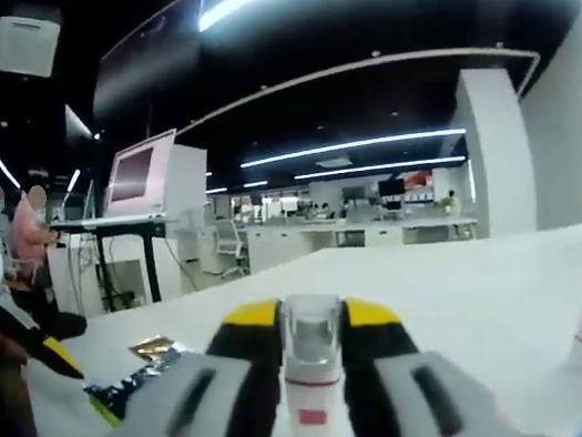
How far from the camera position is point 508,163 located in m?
1.716

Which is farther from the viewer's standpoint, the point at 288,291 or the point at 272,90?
the point at 272,90

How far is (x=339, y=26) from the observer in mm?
1718

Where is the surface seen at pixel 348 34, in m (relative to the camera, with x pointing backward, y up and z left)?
(-1.833, 1.924, -0.571)

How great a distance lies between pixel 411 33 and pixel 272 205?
416.2 centimetres

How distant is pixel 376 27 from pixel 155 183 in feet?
8.067

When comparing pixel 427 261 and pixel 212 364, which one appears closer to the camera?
pixel 212 364

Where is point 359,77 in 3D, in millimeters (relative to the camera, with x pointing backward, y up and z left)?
(-2600, 1885, -895)

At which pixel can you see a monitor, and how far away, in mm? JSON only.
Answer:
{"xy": [139, 171], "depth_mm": 610}

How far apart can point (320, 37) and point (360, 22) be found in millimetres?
474

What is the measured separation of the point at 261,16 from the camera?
1.623 metres

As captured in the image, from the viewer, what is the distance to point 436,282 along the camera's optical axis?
0.425 m

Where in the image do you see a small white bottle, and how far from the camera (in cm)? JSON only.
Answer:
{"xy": [310, 387], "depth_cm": 9.4}

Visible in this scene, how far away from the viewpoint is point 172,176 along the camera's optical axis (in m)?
4.254

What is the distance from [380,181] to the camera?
4723 millimetres

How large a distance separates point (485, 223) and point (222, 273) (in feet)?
12.571

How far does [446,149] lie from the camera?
407.3 centimetres

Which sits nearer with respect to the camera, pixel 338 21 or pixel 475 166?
pixel 338 21

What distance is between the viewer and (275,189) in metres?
5.089

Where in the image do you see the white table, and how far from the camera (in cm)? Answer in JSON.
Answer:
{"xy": [477, 304], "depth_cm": 26.8}
